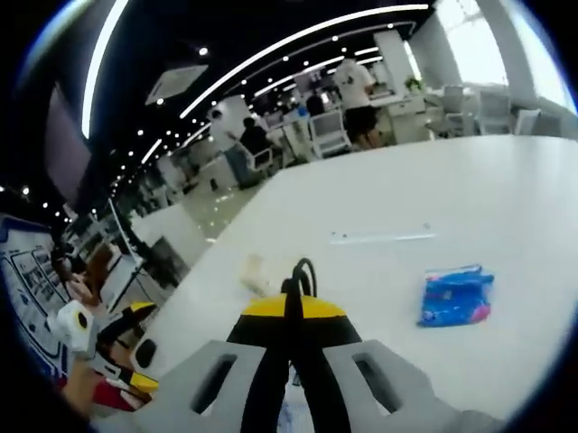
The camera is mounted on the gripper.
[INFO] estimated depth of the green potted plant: 1.970 m
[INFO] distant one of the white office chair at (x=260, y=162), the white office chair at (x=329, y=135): the white office chair at (x=260, y=162)
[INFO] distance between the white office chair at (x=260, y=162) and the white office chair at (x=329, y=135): 1.091 m
